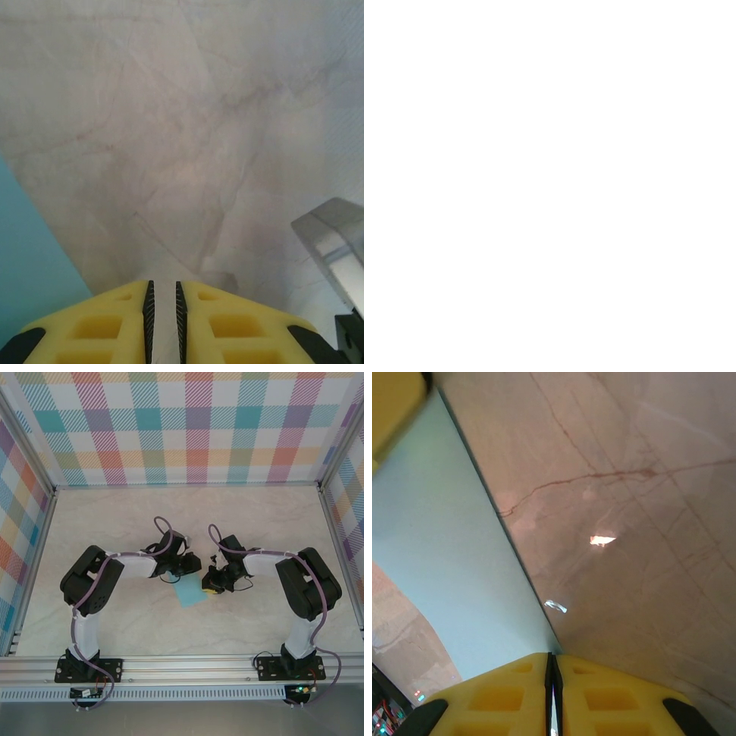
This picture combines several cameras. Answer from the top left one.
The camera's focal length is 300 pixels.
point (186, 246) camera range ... 117 millimetres
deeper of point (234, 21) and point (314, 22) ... point (314, 22)
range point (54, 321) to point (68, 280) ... 21 millimetres
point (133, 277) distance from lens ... 100 millimetres
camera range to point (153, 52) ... 99 millimetres
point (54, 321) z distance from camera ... 63 millimetres
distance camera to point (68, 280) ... 83 millimetres
